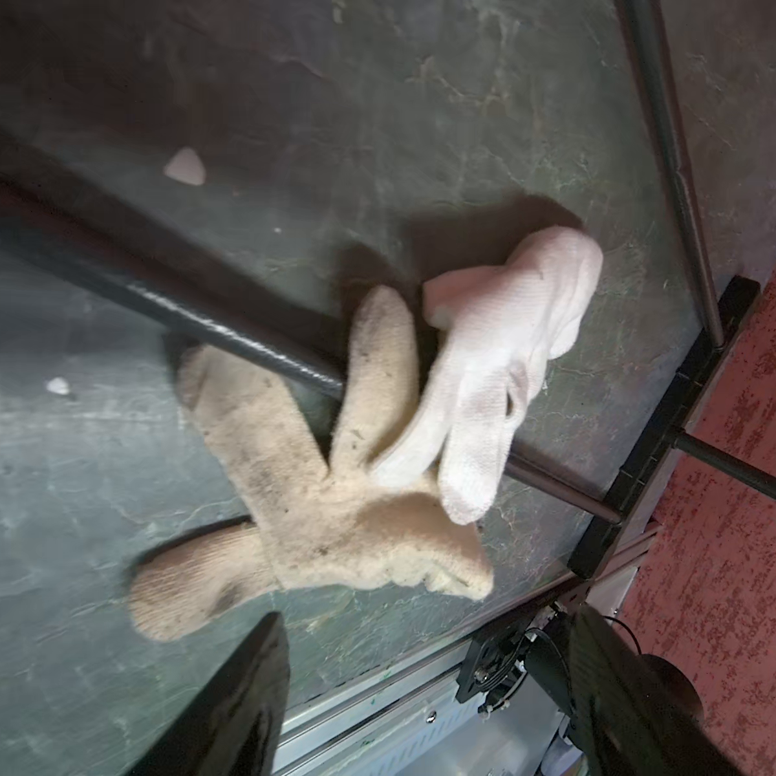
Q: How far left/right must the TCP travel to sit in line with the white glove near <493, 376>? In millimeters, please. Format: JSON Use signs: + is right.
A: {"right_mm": 26}
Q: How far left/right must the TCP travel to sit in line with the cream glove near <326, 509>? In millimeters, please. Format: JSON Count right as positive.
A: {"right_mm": -42}
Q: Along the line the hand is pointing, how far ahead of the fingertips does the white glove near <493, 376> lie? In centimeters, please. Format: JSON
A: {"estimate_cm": 10.2}
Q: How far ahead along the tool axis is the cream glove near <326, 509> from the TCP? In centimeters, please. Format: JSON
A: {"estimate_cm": 7.2}
